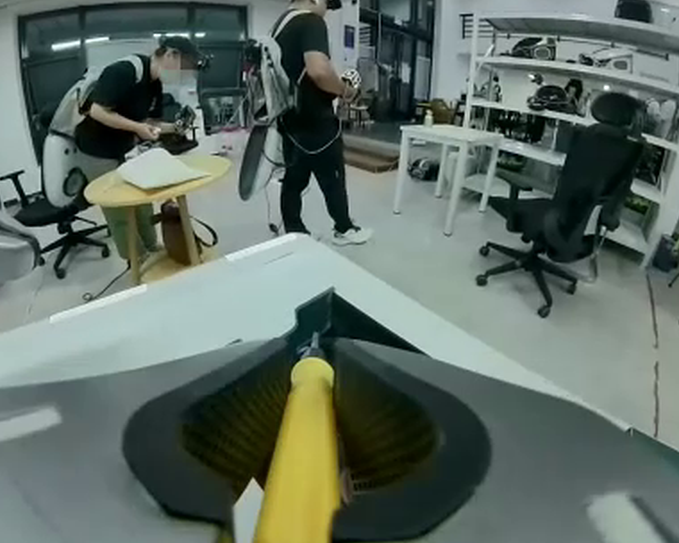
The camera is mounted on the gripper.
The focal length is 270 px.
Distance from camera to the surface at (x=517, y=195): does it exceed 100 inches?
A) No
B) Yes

A

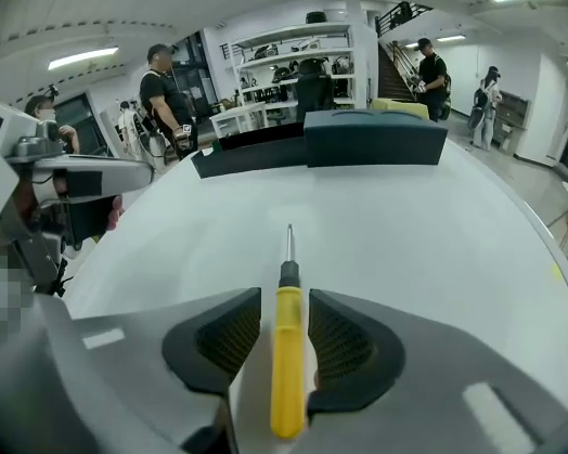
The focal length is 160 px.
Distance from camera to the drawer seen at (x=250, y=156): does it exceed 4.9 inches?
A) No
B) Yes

B

